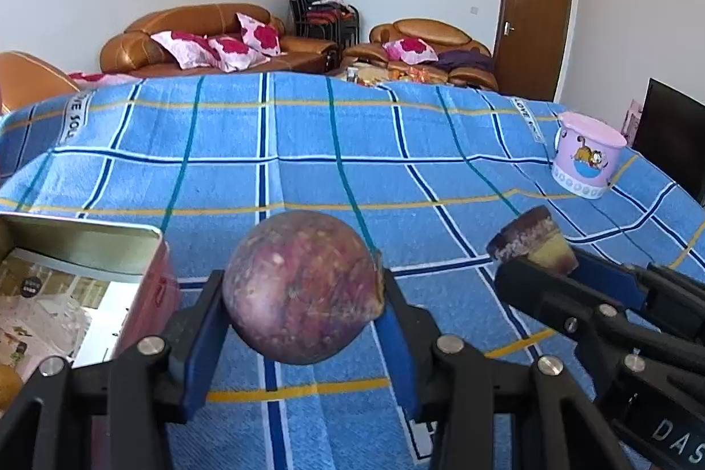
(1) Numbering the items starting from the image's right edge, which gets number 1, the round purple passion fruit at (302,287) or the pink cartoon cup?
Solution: The pink cartoon cup
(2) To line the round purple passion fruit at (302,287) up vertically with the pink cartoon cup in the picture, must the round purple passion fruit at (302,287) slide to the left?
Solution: No
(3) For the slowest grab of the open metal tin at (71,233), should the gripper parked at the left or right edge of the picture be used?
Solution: Right
